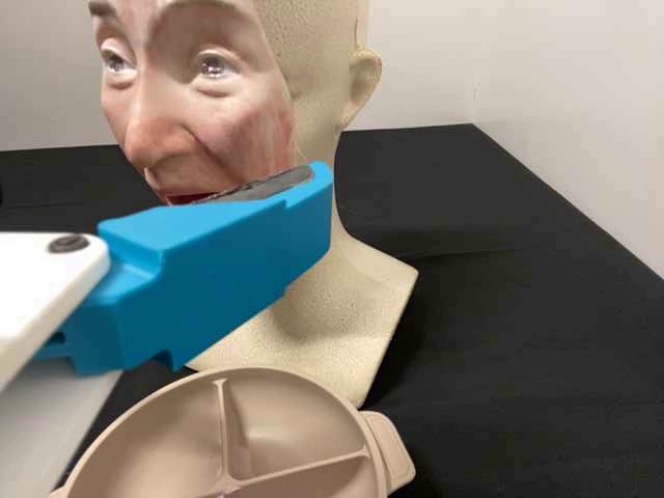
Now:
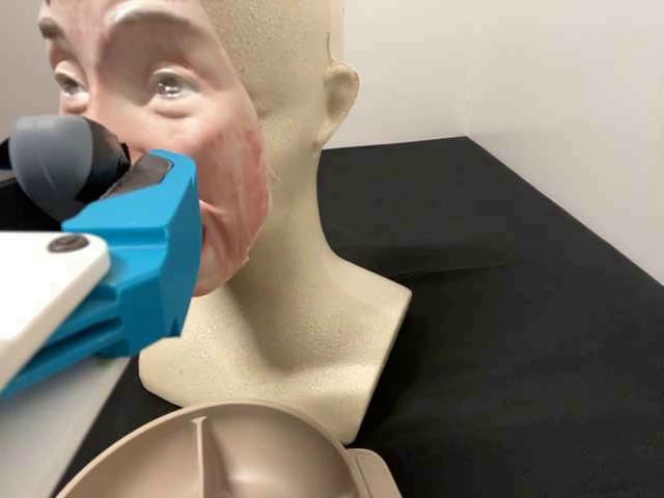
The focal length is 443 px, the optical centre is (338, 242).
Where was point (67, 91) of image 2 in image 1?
[113, 67]
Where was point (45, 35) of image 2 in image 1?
[94, 13]
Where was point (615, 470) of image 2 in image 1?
[604, 440]
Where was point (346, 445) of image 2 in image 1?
[356, 408]
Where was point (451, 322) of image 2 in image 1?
[454, 302]
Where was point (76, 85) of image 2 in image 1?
[122, 62]
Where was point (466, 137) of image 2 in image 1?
[472, 124]
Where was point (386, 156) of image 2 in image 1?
[393, 140]
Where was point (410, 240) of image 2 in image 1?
[415, 223]
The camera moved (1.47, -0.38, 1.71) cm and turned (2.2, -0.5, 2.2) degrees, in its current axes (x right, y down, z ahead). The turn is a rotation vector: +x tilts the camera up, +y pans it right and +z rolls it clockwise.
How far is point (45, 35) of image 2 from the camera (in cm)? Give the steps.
Match in image 1: (94, 13)
Lens distortion: small
Without the rotation = (94, 13) rotated by (-2.2, 0.5, -2.2) degrees = (95, 44)
Shift in x = 95 - 45 = 50 px
Pixels from centre = 95 - 338 = -243 px
Depth = (focal length * move right - pixels from centre * move ahead) / shift = (443 * 1.47 - (-243) * 1.71) / 50 = (651.21 - (-415.53)) / 50 = 1066.74 / 50 = 21.3 cm
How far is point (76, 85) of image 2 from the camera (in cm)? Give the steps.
Match in image 1: (122, 62)
Lens distortion: small
Without the rotation = (122, 62) rotated by (-2.2, 0.5, -2.2) degrees = (124, 90)
Shift in x = 124 - 76 = 48 px
Pixels from centre = 124 - 338 = -214 px
Depth = (focal length * move right - pixels from centre * move ahead) / shift = (443 * 1.47 - (-214) * 1.71) / 48 = (651.21 - (-365.94)) / 48 = 1017.15 / 48 = 21.2 cm
